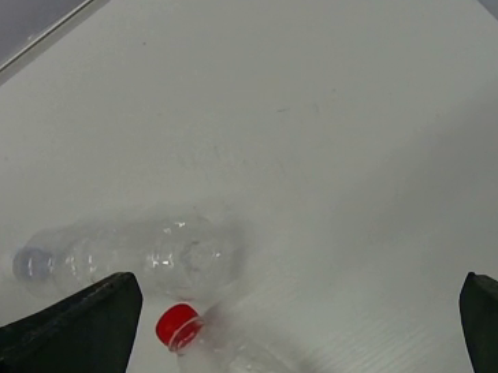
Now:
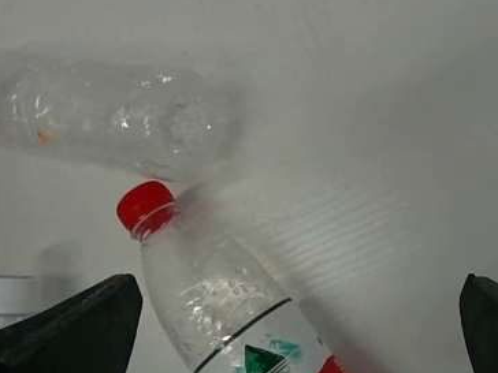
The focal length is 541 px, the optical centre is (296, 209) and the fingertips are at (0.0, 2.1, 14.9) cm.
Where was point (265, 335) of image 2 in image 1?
out of view
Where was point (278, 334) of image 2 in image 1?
out of view
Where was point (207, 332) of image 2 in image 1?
out of view
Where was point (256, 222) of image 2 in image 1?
[266, 324]
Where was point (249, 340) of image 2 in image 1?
out of view
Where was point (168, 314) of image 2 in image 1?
out of view
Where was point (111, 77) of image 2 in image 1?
[141, 230]
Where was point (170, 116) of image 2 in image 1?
[187, 251]
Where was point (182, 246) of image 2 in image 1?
[210, 353]
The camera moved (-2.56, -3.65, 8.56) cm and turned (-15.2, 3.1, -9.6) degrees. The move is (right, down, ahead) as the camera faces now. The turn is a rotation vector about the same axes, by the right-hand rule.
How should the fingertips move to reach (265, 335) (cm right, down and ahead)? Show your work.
Match in image 1: out of view, so can't triangulate
Depth ≈ 25.7 cm
Right of the camera = (x − centre x) × depth / focal length = (265 − 296) × 25.7 / 541 = -1.5 cm
Down from the camera = (y − centre y) × depth / focal length = (335 − 209) × 25.7 / 541 = 6.0 cm
From the fingertips = (right, down, depth) − fingertips = (-1.5, 6.0, 25.7) − (0.0, 2.1, 14.9) = (-1.5, 3.9, 10.8) cm
Would closing now pinch that exact spot? no
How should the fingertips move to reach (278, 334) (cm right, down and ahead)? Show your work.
Match in image 1: out of view, so can't triangulate
Depth ≈ 25.9 cm
Right of the camera = (x − centre x) × depth / focal length = (278 − 296) × 25.9 / 541 = -0.9 cm
Down from the camera = (y − centre y) × depth / focal length = (334 − 209) × 25.9 / 541 = 6.0 cm
From the fingertips = (right, down, depth) − fingertips = (-0.9, 6.0, 25.9) − (0.0, 2.1, 14.9) = (-0.9, 3.9, 11.0) cm
Would closing now pinch that exact spot? no
